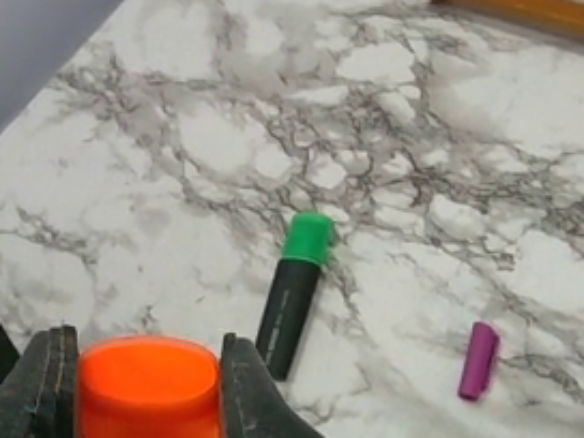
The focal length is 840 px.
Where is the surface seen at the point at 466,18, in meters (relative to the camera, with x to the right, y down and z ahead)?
(0.119, -0.138, 0.607)

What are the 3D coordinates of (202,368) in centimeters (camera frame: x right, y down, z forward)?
(-1.5, 2.5, 14.1)

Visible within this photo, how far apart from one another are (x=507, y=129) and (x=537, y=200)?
5.7 centimetres

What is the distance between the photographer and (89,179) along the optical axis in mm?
628

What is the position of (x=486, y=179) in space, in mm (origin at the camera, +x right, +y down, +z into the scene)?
(115, -23, 525)

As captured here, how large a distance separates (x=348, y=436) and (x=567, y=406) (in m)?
0.111

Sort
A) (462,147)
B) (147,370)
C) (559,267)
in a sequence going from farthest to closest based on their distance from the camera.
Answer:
(462,147), (559,267), (147,370)

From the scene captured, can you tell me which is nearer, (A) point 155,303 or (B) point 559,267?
(B) point 559,267

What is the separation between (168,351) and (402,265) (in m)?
0.374

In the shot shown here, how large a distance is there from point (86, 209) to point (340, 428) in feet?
0.859

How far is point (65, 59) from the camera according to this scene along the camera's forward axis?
0.775 m

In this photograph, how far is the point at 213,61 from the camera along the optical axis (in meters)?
0.660

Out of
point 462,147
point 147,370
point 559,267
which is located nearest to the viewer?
point 147,370

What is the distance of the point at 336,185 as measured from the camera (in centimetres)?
55.5

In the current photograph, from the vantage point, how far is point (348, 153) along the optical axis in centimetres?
56.7

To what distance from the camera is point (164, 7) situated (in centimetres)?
72.0

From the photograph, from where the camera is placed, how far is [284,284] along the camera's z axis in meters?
0.504

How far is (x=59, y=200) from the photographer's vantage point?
625mm

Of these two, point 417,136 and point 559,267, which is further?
point 417,136

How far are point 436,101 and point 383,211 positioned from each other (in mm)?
90

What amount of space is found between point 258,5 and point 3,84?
24.4 cm

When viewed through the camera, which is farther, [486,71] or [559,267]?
[486,71]

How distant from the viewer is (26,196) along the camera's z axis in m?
0.638
